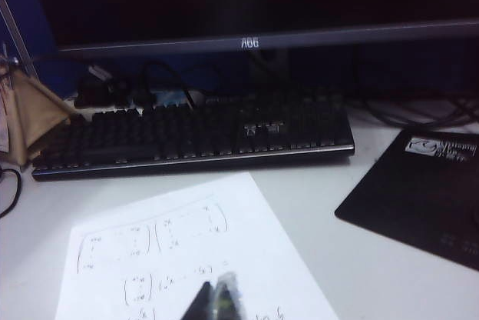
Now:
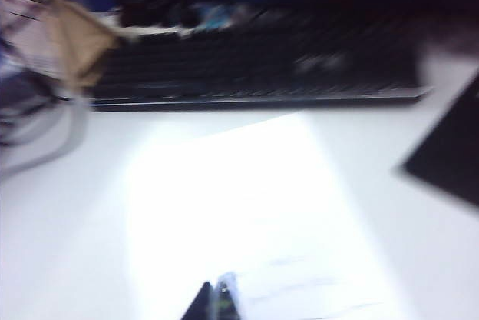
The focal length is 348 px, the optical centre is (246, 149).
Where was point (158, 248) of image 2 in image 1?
[96, 303]
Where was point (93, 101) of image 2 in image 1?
[41, 169]
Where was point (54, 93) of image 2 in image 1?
[1, 166]
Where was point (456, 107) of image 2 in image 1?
[383, 160]
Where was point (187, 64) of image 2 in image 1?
[141, 132]
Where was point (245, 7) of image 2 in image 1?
[197, 92]
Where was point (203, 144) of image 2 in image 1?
[152, 202]
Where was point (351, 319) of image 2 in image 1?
out of view
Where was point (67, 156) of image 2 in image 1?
[5, 223]
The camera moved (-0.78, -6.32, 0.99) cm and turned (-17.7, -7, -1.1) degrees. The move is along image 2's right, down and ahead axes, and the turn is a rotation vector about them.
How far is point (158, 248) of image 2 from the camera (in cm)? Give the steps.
Match in image 1: (96, 303)
Lens distortion: small
Without the rotation = (96, 303) rotated by (17.7, 7, 1.1) degrees = (152, 181)
Parallax in y = 181 − 248 = -67 px
Pixels from centre = 181 − 149 = 32 px
Depth = (focal length × move down − pixels from centre × move ahead) / parallax = (348 × (-6.32) − 32 × 0.99) / (-67) = (-2199.36 − 31.68) / (-67) = -2231.04 / (-67) = 33.3 cm
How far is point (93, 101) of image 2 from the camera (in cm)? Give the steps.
Match in image 1: (41, 169)
Lens distortion: small
Without the rotation = (41, 169) rotated by (17.7, 7, 1.1) degrees = (90, 58)
Parallax in y = 58 − 101 = -43 px
Pixels from centre = 58 − 149 = -91 px
Depth = (focal length × move down − pixels from centre × move ahead) / parallax = (348 × (-6.32) − (-91) × 0.99) / (-43) = (-2199.36 − (-90.09)) / (-43) = -2109.27 / (-43) = 49.1 cm
